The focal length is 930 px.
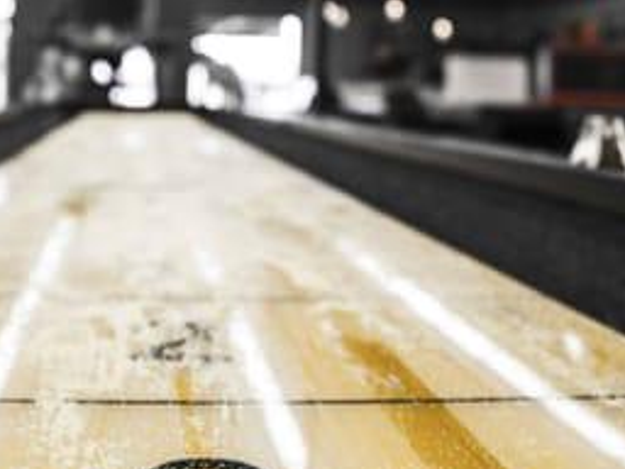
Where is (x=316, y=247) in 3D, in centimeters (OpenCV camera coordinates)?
(0, 3, 194)

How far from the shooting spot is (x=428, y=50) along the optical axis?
18768 millimetres

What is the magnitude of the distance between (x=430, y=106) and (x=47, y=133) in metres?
4.00

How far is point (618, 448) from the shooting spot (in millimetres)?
949

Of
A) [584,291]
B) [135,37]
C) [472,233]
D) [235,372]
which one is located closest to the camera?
[235,372]

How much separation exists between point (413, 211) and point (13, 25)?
6.02 meters

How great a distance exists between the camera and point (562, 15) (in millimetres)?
18846

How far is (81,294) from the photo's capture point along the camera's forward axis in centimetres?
145

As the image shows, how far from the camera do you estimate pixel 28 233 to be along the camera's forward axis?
6.44 feet

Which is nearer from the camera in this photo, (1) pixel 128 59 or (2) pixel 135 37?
(2) pixel 135 37

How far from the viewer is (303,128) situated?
141 inches

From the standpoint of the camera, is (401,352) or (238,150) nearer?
(401,352)

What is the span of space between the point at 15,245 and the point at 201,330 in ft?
2.30

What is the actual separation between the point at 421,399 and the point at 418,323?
0.33 meters

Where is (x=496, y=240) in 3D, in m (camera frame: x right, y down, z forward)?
(0.34, 0.01, 1.81)

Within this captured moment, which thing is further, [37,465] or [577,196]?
[577,196]

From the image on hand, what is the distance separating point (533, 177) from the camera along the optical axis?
66.1 inches

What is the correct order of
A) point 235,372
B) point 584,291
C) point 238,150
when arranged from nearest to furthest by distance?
point 235,372 → point 584,291 → point 238,150

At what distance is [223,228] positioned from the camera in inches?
83.9

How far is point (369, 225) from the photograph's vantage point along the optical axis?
88.5 inches

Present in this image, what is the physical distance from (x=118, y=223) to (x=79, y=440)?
130 centimetres

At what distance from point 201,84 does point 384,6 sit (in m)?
11.3

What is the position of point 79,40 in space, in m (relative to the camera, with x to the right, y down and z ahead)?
(-2.22, -1.84, 8.53)
